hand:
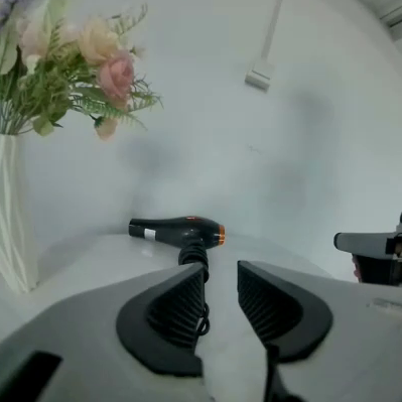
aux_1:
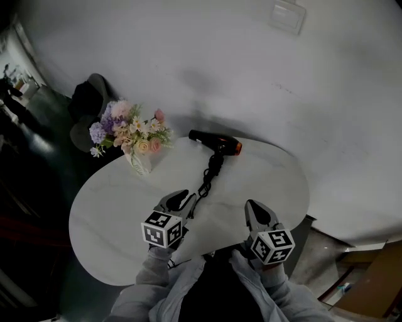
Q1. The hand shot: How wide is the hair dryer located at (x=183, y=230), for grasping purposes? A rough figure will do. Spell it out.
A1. seven centimetres

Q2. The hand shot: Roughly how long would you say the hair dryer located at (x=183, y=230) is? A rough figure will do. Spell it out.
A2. twenty-four centimetres

